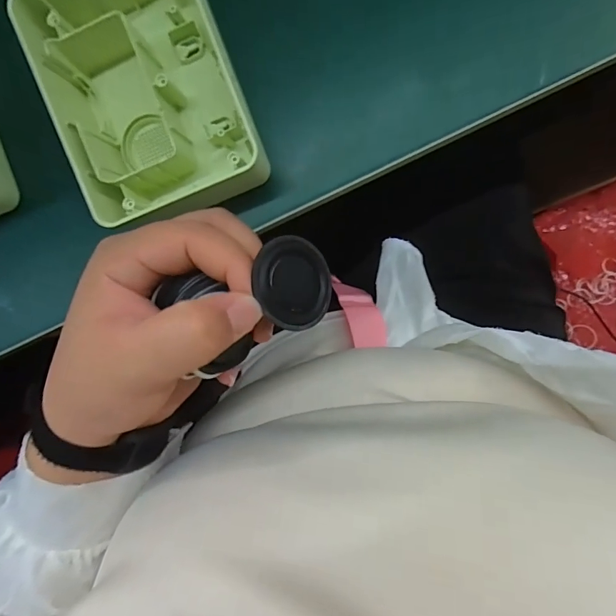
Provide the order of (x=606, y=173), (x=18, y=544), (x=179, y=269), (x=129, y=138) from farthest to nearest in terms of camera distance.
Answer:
(x=606, y=173) > (x=129, y=138) > (x=18, y=544) > (x=179, y=269)

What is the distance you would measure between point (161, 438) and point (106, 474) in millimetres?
31

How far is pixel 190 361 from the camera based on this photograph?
0.505ft

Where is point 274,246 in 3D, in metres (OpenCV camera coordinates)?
(-0.013, -0.025, 0.166)

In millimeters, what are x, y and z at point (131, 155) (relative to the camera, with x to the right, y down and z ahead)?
(-119, -103, 276)

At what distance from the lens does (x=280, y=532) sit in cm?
18.1

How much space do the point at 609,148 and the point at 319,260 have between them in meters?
0.607

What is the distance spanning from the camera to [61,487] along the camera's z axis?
0.204 meters

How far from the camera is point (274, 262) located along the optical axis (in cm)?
16.6

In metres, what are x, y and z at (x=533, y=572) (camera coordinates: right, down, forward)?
(0.085, 0.100, 0.155)

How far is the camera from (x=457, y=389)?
25.1 cm

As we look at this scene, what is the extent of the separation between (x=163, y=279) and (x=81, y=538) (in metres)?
0.161

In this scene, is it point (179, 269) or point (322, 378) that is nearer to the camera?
point (179, 269)

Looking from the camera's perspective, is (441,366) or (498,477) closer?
(498,477)

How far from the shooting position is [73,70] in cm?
26.0

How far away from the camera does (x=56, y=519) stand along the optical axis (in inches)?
8.38

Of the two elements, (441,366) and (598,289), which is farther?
(598,289)

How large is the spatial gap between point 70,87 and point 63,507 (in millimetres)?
248

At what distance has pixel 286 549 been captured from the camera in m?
0.174

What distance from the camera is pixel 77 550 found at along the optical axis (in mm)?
228

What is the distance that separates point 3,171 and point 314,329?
0.251m

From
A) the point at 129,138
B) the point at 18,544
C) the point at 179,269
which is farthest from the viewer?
the point at 129,138

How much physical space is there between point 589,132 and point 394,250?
432 mm
